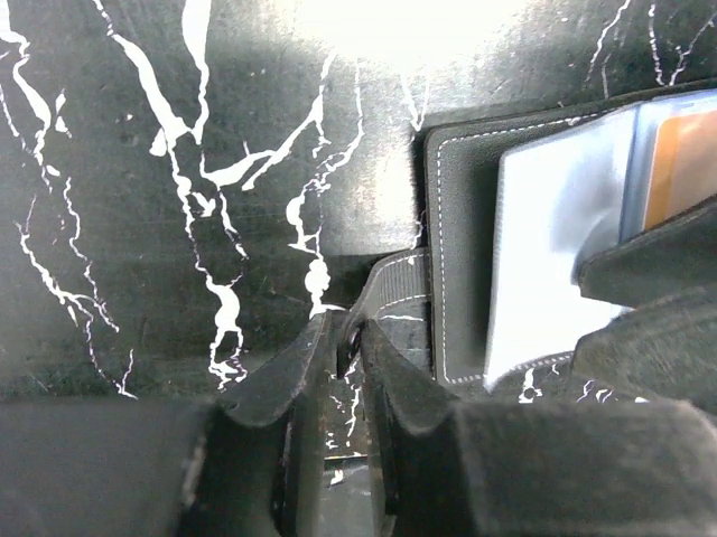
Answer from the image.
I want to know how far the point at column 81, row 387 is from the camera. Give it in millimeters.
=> 161
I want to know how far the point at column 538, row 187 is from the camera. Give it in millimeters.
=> 147
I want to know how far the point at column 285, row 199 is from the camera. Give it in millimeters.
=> 143
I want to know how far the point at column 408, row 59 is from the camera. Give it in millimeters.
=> 130
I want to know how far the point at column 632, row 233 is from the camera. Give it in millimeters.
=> 158
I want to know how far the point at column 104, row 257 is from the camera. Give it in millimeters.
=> 142
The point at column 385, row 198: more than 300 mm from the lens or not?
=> No
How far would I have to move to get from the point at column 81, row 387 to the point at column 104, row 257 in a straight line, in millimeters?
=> 55
